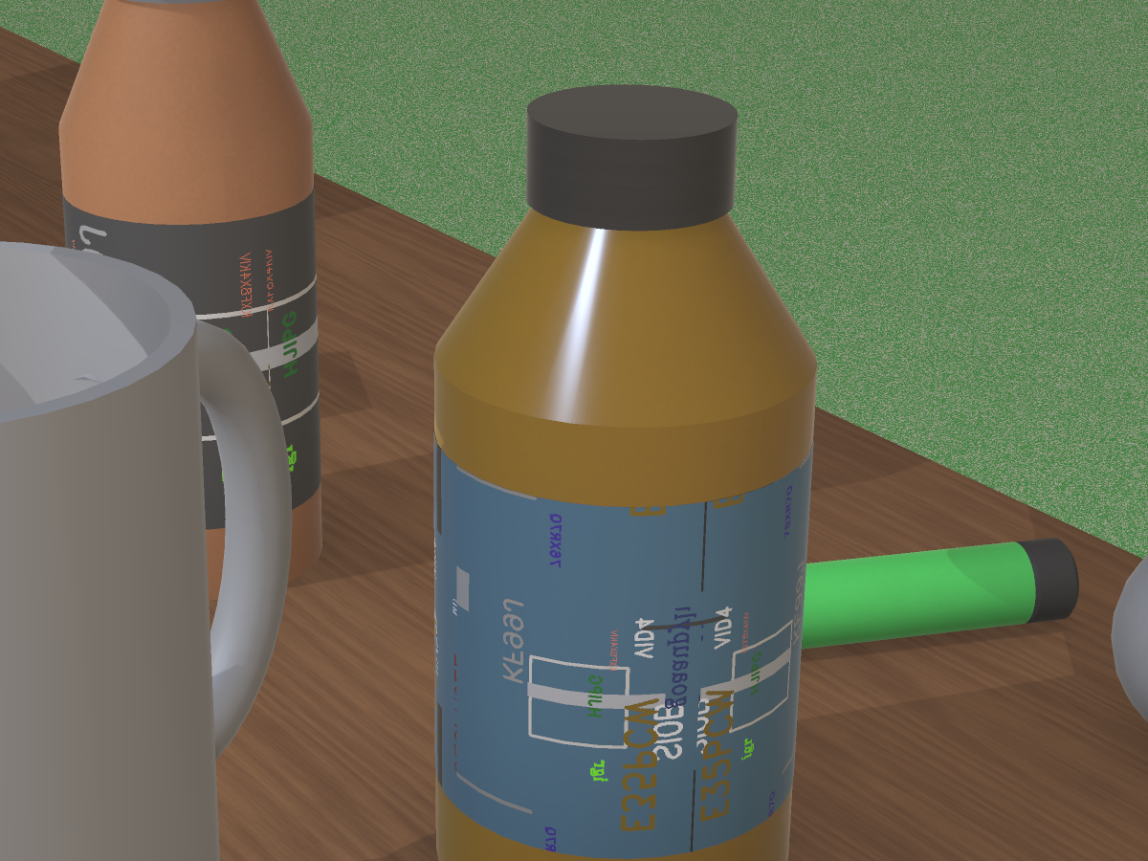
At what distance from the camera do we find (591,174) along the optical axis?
0.34 meters

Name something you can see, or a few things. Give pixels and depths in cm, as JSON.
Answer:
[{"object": "bottle", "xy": [621, 507], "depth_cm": 34.3}]

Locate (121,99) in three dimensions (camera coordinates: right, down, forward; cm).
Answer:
(-8.1, -5.9, 44.2)

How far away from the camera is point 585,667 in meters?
0.35

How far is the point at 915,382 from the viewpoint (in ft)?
8.90

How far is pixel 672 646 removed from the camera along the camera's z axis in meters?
0.35

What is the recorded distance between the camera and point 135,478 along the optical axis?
11.38 inches

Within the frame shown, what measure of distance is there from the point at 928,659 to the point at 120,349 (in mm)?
189

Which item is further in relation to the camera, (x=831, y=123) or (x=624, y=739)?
(x=831, y=123)

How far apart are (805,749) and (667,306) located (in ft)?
0.37

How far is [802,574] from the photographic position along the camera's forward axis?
368 mm

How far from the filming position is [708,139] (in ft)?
1.12

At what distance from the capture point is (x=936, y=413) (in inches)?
103.44

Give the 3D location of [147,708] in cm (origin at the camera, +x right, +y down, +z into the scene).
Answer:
(-5.2, 3.4, 30.1)

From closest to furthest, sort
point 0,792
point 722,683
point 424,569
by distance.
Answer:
point 0,792, point 722,683, point 424,569

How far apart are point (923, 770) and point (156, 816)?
6.24 inches

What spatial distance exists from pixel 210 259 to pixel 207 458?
0.04m

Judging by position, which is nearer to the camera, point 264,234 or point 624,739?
point 624,739
